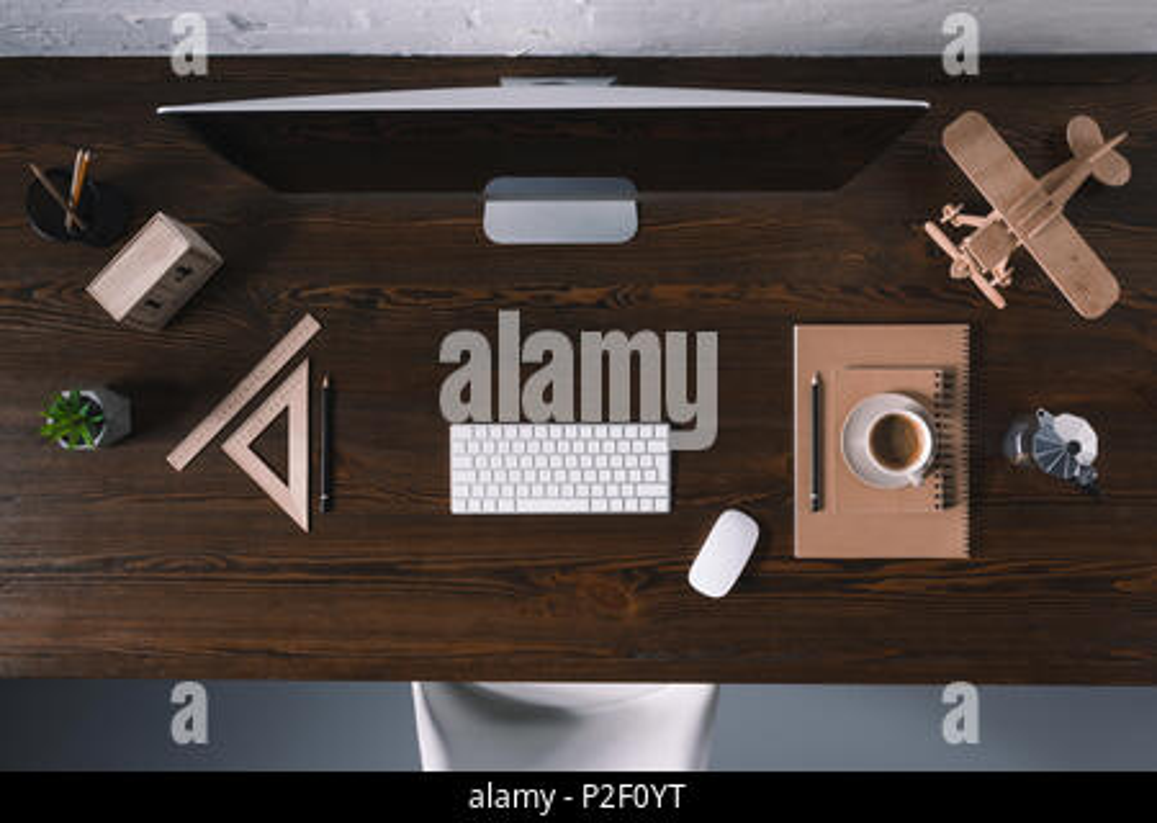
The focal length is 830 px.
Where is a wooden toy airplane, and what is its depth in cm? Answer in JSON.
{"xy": [1029, 212], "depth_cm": 94.4}
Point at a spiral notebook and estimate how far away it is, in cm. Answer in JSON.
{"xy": [842, 489], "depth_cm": 98.8}
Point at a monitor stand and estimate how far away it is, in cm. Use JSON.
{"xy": [561, 209], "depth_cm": 99.4}
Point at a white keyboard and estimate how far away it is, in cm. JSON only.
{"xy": [559, 469], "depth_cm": 99.3}
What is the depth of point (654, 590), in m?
0.993
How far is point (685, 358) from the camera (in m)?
1.007
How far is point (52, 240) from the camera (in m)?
0.989
